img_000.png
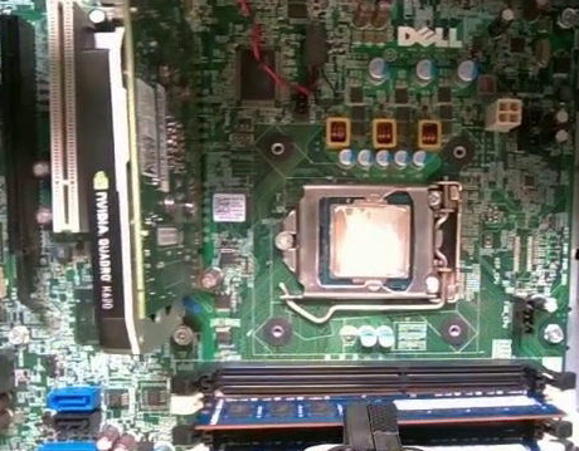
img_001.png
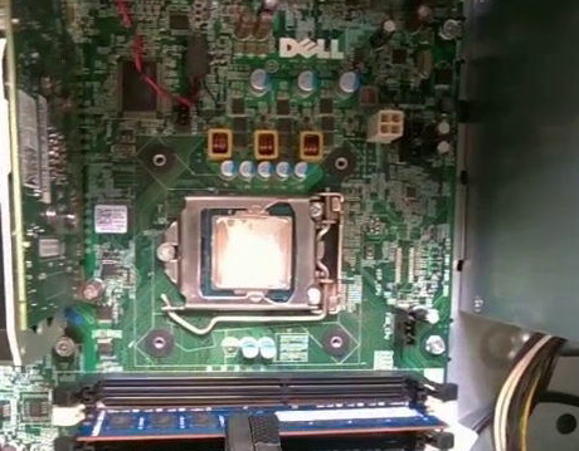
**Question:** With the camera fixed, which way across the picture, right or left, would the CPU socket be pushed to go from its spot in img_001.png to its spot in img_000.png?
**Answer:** Right

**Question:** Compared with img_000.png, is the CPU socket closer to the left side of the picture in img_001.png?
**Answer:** Yes

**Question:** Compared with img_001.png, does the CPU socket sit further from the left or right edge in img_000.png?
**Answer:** Left

